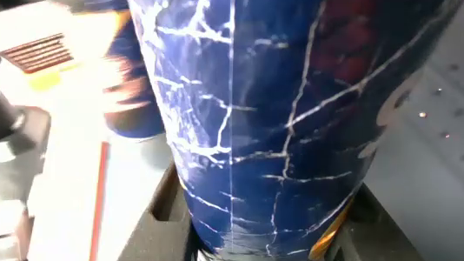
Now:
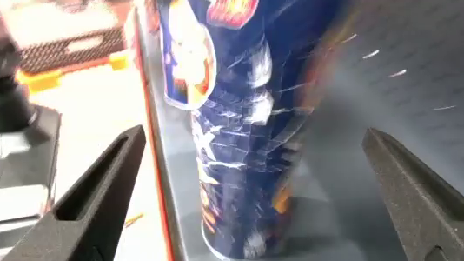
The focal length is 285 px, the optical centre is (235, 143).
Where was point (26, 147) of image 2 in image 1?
[11, 156]
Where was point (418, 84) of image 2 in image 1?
[452, 86]
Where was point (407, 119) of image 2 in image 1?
[435, 132]
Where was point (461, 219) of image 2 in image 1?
on the gripper
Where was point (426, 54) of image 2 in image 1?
out of view
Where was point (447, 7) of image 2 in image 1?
out of view
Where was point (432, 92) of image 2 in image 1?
out of view
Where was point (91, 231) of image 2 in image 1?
on the gripper
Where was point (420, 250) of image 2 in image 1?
on the gripper
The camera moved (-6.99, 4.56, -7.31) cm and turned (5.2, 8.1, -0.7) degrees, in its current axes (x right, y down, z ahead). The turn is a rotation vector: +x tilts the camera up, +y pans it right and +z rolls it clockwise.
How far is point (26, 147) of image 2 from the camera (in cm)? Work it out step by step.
Same point in image 1: (11, 156)
Lens distortion: small
Without the rotation = (11, 156) rotated by (-5.2, -8.1, 0.7) degrees = (-66, 182)
Shift in x = -66 − 26 = -92 px
Pixels from centre = -66 − 235 = -301 px
Depth = (focal length × move right − pixels from centre × move ahead) / shift = (285 × (-6.99) − (-301) × (-7.31)) / (-92) = (-1992.15 − 2200.31) / (-92) = -4192.46 / (-92) = 45.6 cm
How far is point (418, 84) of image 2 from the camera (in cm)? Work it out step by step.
Same point in image 1: (452, 86)
Lens distortion: small
Without the rotation = (452, 86) rotated by (-5.2, -8.1, 0.7) degrees = (392, 118)
Shift in y = 118 − 84 = 34 px
Pixels from centre = 118 − 143 = -25 px
Depth = (focal length × move down − pixels from centre × move ahead) / shift = (285 × 4.56 − (-25) × (-7.31)) / 34 = (1299.6 − 182.75) / 34 = 1116.85 / 34 = 32.8 cm
